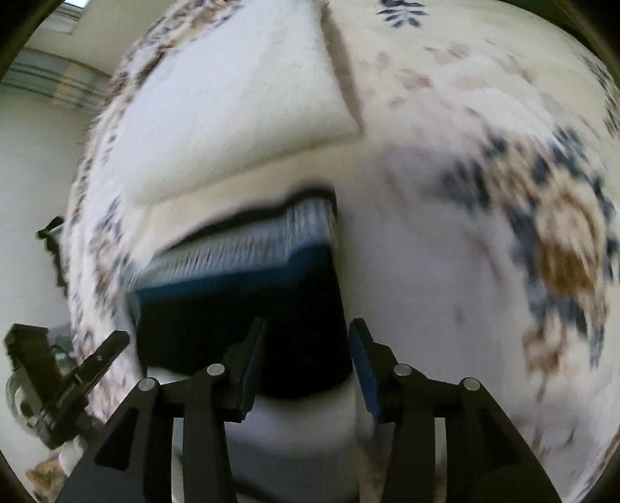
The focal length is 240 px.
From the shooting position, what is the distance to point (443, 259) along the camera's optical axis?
0.147 metres

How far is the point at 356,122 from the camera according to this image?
0.591 feet

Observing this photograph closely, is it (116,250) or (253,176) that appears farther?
(116,250)

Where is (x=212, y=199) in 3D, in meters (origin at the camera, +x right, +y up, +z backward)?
(-0.104, 0.064, -0.225)

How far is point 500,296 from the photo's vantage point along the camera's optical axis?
127 millimetres

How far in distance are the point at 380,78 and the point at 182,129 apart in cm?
20.2

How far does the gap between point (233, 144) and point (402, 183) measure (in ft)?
0.487

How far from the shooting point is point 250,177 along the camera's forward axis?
0.210 meters

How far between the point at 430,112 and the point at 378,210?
11.1 centimetres

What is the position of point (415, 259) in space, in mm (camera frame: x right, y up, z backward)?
(72, 0, -154)

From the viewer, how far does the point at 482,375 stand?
124mm

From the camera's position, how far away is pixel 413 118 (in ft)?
0.542

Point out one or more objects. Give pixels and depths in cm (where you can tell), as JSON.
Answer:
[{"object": "dark navy garment", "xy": [232, 317]}, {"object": "flowered sheet", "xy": [445, 252], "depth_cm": 14.7}, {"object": "blue-and-white ribbed band", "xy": [252, 240]}]

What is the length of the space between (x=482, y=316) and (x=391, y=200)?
0.110 m

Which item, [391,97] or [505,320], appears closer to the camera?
[505,320]

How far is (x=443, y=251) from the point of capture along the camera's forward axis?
14.8 centimetres

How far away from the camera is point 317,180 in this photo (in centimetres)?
18.7
